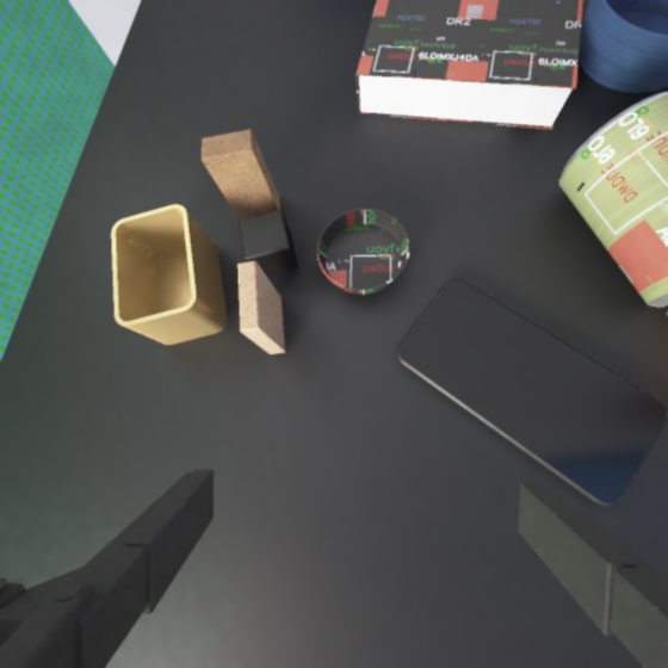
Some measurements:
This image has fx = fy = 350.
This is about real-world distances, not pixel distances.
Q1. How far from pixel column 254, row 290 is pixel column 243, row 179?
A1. 10 cm

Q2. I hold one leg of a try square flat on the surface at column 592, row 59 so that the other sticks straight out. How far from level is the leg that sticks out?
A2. 17°

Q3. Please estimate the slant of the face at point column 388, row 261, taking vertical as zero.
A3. 90°

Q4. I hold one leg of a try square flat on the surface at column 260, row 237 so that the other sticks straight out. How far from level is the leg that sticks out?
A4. 90°

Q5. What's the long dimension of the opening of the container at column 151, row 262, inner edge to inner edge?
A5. 8 cm

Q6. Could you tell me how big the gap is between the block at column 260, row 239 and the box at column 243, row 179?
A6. 2 cm

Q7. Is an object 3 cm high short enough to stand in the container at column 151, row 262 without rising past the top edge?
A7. Yep

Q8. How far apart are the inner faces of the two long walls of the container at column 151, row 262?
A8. 5 cm

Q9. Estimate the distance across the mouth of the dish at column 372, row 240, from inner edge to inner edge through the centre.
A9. 7 cm

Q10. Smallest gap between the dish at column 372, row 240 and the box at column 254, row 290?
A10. 4 cm

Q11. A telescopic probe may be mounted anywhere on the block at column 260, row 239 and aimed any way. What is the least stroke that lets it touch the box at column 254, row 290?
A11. 2 cm

